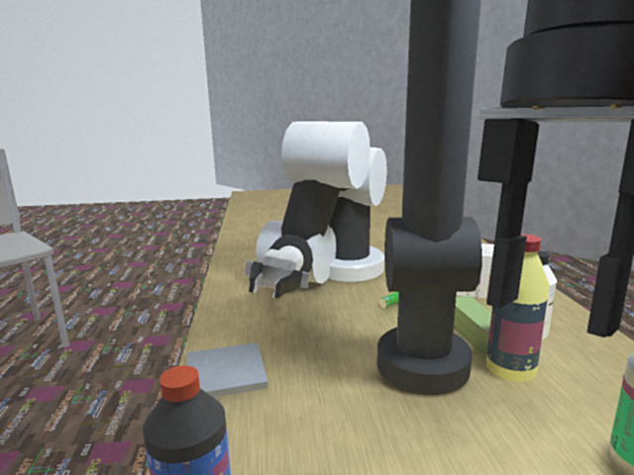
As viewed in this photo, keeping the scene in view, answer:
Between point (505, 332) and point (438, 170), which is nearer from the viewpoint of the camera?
point (438, 170)

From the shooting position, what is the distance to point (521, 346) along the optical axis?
1.843 feet

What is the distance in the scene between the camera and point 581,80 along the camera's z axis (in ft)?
0.638

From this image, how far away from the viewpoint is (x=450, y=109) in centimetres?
47.3

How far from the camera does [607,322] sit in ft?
0.716

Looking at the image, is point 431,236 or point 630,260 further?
point 431,236

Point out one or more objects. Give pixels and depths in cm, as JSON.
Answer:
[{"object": "tile", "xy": [229, 369], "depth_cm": 59.6}, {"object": "bottle", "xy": [520, 323], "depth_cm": 55.3}]

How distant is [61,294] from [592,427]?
274.0 cm

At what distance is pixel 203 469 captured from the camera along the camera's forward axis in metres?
0.363

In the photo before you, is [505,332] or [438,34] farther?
[505,332]

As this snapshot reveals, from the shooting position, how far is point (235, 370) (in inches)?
23.39

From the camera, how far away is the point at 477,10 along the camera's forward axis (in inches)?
17.95

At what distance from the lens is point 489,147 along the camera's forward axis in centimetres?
24.6

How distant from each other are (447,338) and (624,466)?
20.6cm

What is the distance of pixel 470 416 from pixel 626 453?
0.146 metres

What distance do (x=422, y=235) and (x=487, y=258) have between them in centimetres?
31.7

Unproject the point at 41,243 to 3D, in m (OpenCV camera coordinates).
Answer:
(-1.198, 0.028, 2.004)

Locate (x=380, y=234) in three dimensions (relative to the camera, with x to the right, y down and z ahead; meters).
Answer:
(0.163, -0.009, 1.176)
